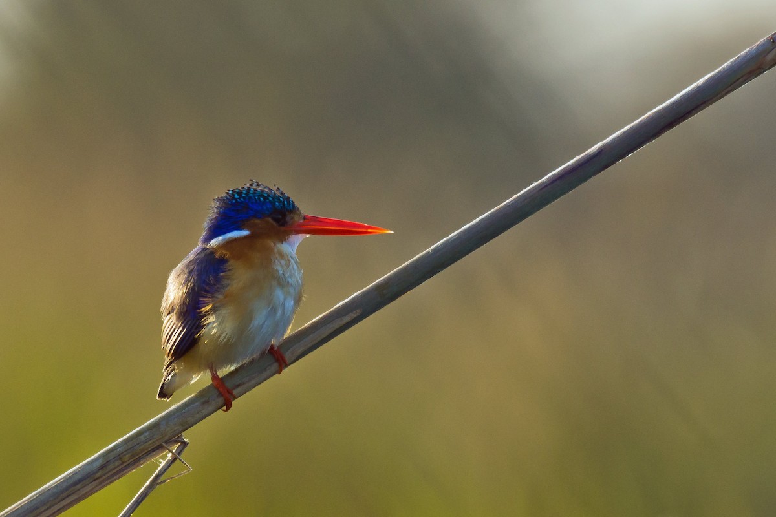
(1) For my lab report, what is the width of the kingfisher at (238, 287), in inches?
Solution: 1.7
(2) Guess how far the kingfisher at (238, 287) is from the lens. Answer in inches.
Solution: 13.9
